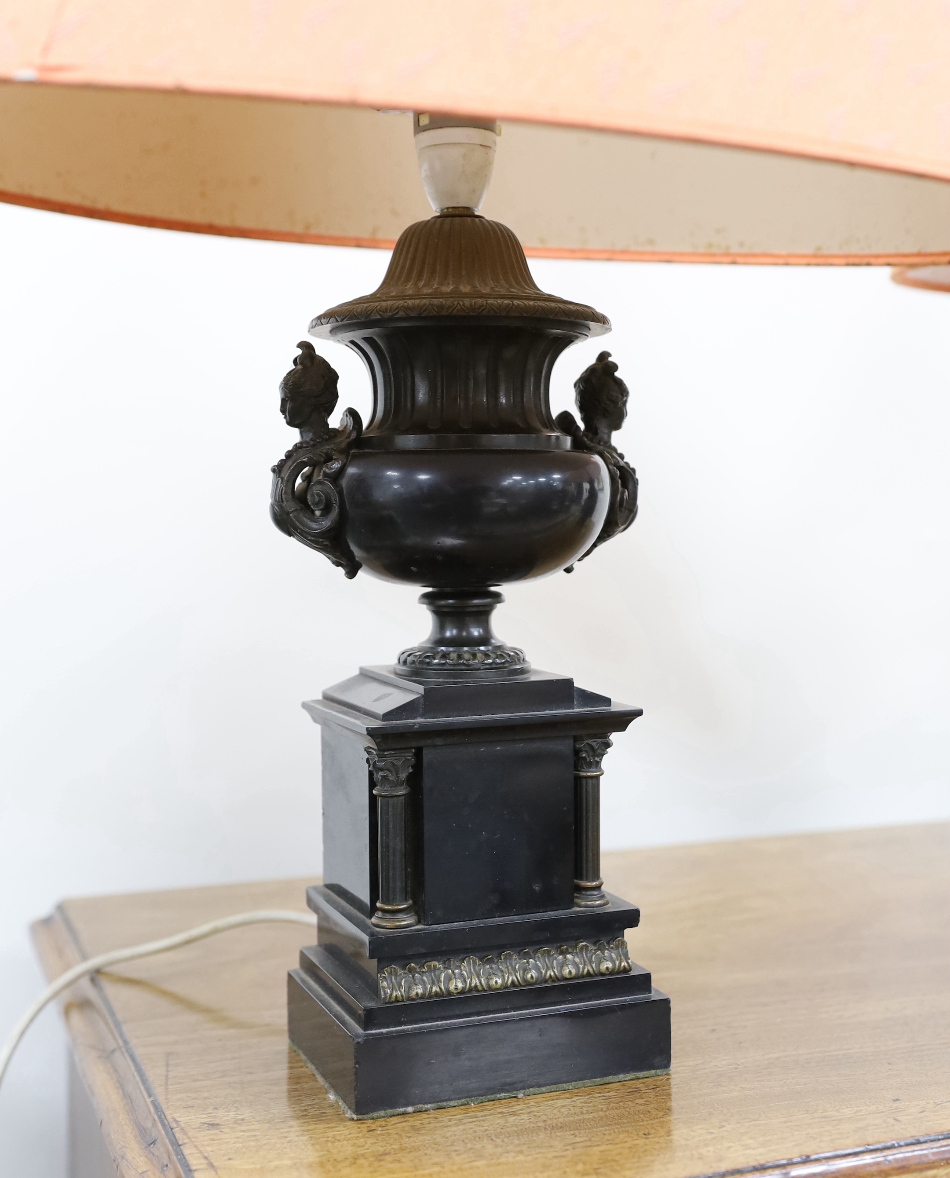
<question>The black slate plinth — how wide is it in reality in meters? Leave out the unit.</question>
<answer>0.137</answer>
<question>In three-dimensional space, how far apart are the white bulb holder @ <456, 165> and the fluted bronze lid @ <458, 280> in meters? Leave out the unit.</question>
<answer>0.062</answer>
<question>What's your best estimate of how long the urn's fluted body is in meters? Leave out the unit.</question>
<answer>0.159</answer>
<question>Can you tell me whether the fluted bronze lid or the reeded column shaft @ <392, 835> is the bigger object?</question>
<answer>fluted bronze lid</answer>
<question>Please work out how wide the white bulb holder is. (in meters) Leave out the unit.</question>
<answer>0.036</answer>
